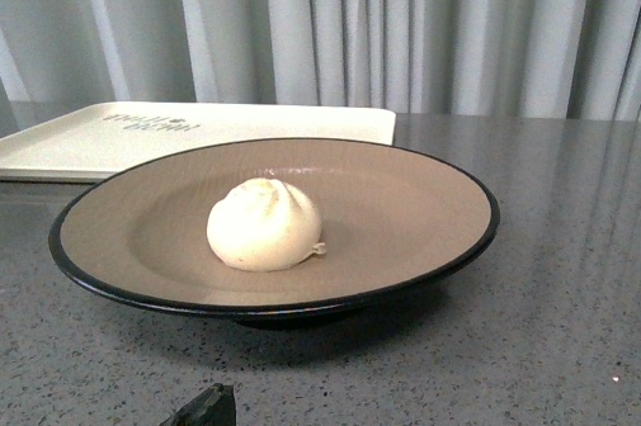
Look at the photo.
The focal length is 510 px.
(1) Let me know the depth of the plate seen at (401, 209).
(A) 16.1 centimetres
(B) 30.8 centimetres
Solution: (B) 30.8 centimetres
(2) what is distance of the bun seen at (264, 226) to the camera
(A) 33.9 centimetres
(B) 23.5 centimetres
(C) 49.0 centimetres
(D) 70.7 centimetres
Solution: (B) 23.5 centimetres
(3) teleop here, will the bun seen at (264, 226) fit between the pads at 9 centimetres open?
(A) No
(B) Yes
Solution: (B) Yes
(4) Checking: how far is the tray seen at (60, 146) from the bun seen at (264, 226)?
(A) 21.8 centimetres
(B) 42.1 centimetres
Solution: (B) 42.1 centimetres
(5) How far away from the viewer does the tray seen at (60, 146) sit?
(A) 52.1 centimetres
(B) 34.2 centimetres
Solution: (A) 52.1 centimetres
